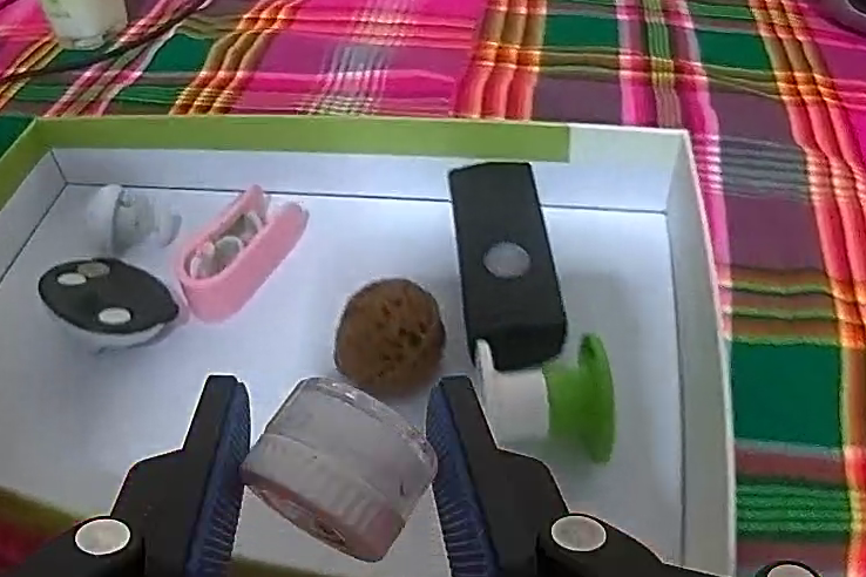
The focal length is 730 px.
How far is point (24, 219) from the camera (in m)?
0.269
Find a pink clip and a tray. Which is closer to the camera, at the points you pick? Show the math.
Pink clip: at (241, 248), depth ≈ 23.4 cm
Tray: at (52, 427), depth ≈ 20.6 cm
Depths: 20.6 < 23.4
Closer: tray
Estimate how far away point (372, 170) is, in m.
0.246
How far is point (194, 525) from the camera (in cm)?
8.1
